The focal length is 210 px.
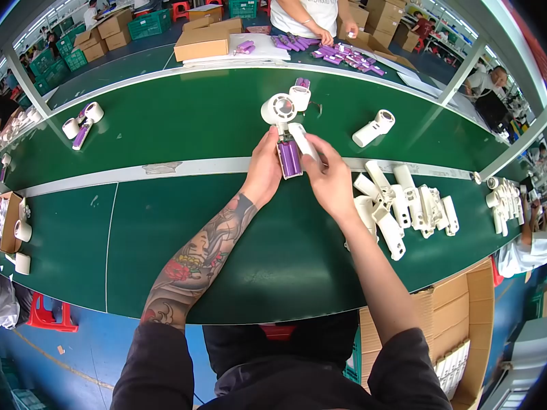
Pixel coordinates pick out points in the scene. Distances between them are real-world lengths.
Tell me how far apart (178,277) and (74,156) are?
0.54m

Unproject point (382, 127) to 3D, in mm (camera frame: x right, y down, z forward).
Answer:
(309, -220, 509)

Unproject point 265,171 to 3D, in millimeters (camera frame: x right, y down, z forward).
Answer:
(-14, -57, 353)

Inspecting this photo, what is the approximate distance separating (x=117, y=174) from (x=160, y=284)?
31.2cm

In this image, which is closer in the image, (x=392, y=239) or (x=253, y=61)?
(x=392, y=239)

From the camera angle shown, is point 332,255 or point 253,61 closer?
point 332,255

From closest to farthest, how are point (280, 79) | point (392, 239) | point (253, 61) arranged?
1. point (392, 239)
2. point (253, 61)
3. point (280, 79)

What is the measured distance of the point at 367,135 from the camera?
0.50 metres

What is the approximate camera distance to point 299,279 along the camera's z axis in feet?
1.20

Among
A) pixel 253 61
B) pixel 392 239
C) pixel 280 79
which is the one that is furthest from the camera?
pixel 280 79

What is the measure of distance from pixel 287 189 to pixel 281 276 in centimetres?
17.0

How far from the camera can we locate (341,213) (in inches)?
12.51

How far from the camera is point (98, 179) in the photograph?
37.1 centimetres

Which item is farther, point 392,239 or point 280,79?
point 280,79

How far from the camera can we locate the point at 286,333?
0.62 meters

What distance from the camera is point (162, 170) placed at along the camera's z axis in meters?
0.42

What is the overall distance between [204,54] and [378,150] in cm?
97.5

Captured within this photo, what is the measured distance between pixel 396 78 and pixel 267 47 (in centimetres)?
61.2

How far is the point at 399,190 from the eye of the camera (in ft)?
1.45

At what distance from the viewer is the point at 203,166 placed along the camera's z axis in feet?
1.41

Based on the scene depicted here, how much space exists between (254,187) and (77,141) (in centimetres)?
58.4

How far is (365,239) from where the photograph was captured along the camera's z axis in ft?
1.01

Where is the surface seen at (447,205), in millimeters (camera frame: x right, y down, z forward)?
(498, -3, 445)
